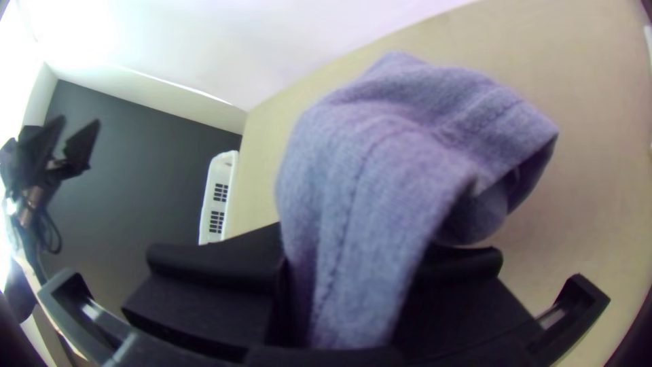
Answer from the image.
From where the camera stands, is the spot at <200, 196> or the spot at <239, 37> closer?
the spot at <239, 37>

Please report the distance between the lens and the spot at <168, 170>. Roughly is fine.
125 centimetres

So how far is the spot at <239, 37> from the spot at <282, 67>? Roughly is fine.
17 centimetres

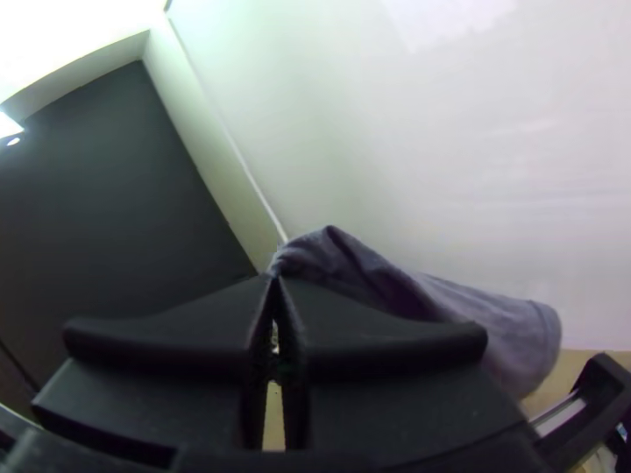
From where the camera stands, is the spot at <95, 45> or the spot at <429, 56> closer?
the spot at <429, 56>

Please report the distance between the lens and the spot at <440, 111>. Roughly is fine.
50 centimetres

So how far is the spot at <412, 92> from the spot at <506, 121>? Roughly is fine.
19 centimetres

